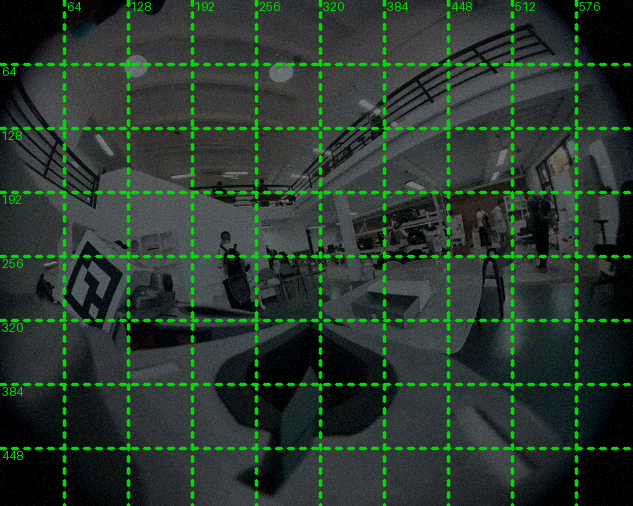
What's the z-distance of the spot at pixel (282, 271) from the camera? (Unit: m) 3.65 m
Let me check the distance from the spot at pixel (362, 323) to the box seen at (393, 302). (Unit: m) 0.16 m
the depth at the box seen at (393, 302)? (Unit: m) 0.56 m
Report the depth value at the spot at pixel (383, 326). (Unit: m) 0.46 m
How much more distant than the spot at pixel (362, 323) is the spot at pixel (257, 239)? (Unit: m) 2.92 m
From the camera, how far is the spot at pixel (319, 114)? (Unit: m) 3.38 m
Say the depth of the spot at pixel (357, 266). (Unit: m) 3.57 m
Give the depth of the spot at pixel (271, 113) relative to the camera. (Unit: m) 4.13 m
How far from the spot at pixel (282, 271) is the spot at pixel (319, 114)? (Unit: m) 4.49 m
